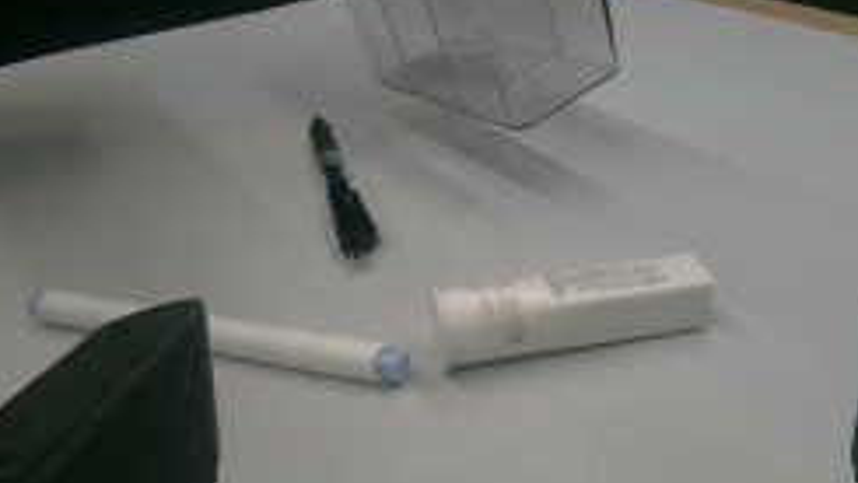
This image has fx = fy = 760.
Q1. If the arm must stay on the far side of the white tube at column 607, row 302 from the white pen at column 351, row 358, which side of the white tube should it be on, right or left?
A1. Right

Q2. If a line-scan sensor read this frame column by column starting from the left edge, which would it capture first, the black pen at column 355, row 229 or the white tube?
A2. The black pen

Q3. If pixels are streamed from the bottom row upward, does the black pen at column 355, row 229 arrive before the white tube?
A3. No

